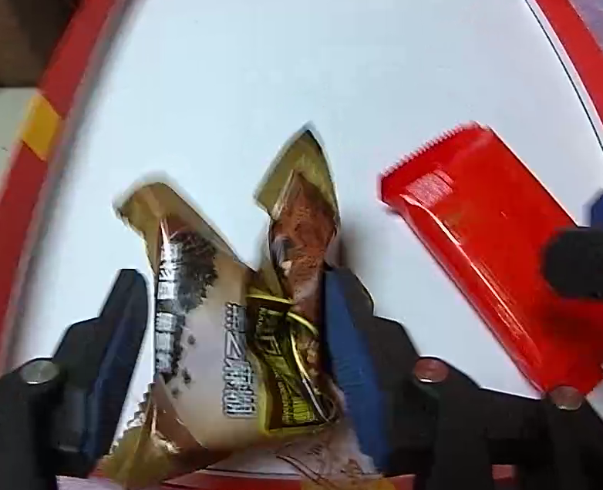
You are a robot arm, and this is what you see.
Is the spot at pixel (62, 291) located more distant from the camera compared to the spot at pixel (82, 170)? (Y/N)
N
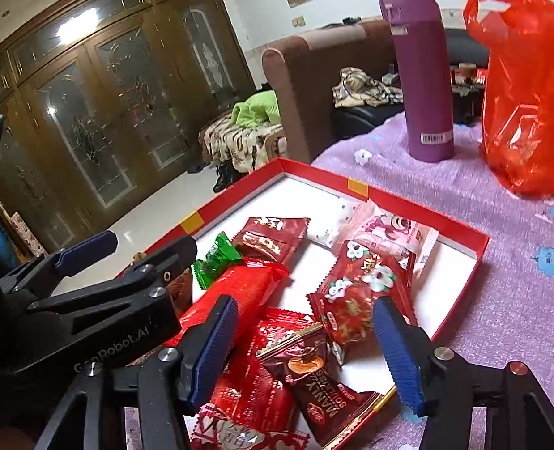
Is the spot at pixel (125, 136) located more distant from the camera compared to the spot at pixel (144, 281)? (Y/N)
Y
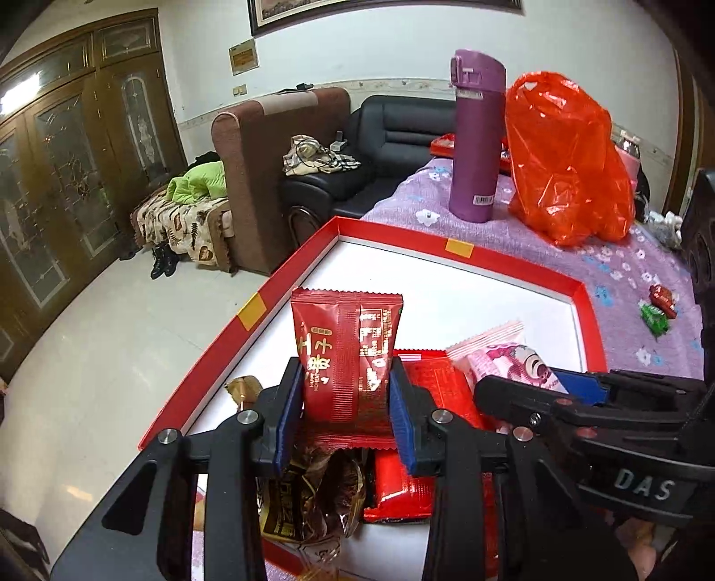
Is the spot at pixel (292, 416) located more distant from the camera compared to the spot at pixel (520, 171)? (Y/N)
N
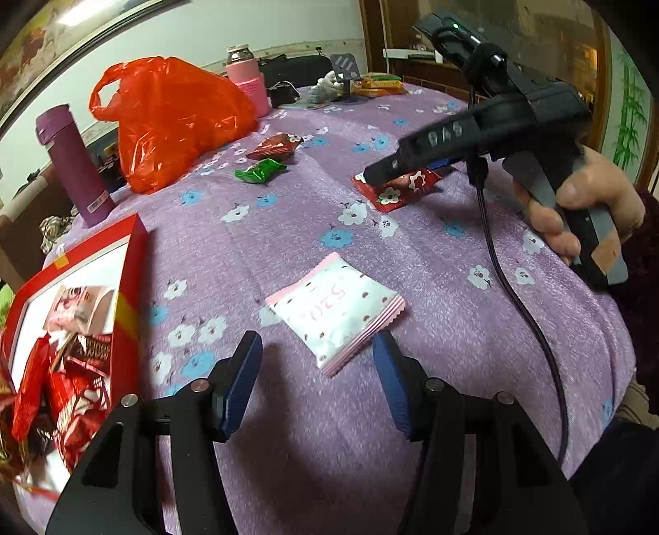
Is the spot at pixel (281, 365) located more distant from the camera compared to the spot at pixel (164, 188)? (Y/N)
N
